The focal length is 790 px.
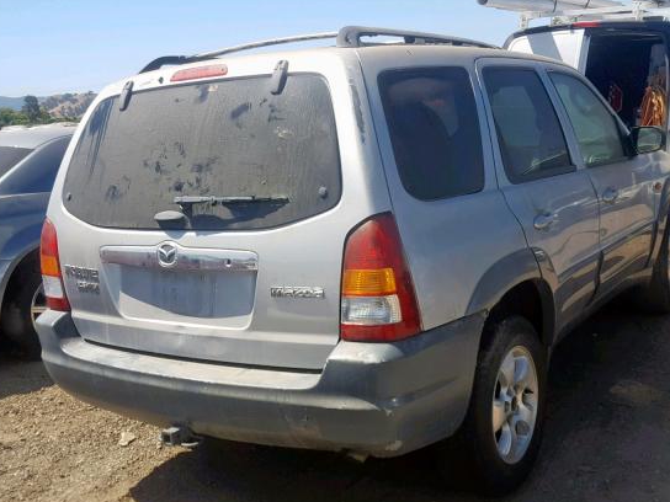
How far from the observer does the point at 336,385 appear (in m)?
2.70

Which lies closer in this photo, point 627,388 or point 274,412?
point 274,412

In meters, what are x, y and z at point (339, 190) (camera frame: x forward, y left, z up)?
(2.74, -0.02, 0.21)

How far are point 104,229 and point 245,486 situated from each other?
52.5 inches

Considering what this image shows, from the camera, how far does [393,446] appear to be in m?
2.77

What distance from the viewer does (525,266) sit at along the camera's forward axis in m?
3.33

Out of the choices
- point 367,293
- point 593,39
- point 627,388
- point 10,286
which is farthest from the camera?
point 593,39

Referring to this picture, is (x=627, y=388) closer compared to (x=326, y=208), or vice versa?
(x=326, y=208)

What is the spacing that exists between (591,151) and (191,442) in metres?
2.73

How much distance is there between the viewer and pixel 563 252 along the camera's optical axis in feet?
12.4

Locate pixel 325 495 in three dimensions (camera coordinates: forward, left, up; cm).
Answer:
(350, 4, -107)

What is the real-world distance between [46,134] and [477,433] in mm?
4374

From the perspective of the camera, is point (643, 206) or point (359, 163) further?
point (643, 206)

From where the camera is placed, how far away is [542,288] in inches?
140

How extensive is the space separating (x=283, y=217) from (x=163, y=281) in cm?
60

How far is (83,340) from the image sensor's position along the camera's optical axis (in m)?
3.42

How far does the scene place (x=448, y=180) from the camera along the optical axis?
10.1ft

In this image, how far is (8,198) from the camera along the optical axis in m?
5.37

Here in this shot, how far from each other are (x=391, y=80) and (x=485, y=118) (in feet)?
2.05

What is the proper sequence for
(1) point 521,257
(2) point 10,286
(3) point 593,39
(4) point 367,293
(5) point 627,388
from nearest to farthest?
(4) point 367,293, (1) point 521,257, (5) point 627,388, (2) point 10,286, (3) point 593,39

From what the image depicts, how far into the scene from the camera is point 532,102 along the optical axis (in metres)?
3.96

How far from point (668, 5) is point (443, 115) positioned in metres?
8.04

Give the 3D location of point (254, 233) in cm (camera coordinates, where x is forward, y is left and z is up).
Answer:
(285, 29, 6)
